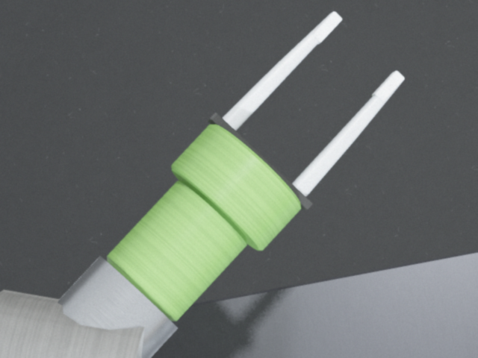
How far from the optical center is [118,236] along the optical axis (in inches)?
80.25

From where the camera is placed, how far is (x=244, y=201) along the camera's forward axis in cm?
104.4

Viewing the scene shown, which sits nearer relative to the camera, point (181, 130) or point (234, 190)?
point (234, 190)

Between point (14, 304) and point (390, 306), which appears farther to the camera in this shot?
point (390, 306)

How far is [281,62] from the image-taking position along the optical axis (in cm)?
108.6

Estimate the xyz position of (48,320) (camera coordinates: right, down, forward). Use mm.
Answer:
(-119, 89, 1038)

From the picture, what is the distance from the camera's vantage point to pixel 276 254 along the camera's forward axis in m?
2.026

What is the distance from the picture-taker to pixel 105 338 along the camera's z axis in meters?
1.031

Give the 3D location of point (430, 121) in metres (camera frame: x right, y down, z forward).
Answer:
(0.236, -0.071, 2.044)

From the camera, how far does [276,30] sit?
207.0cm

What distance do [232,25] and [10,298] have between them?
3.492 feet

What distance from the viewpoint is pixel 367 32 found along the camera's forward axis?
206.5 cm

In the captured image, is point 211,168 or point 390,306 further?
point 390,306

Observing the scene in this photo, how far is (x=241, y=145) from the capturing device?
3.441 ft

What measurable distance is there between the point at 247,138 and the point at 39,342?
3.421 feet

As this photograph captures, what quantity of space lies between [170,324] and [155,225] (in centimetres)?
6.3

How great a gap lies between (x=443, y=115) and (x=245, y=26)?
0.888ft

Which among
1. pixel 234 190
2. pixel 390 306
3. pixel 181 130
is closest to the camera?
pixel 234 190

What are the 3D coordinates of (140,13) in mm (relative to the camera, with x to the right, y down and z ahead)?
(-124, -208, 2081)

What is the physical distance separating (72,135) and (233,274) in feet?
0.870

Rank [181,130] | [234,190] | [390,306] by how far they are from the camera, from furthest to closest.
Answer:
1. [181,130]
2. [390,306]
3. [234,190]

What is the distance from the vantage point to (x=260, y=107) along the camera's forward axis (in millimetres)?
2056

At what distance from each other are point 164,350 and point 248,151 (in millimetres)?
314
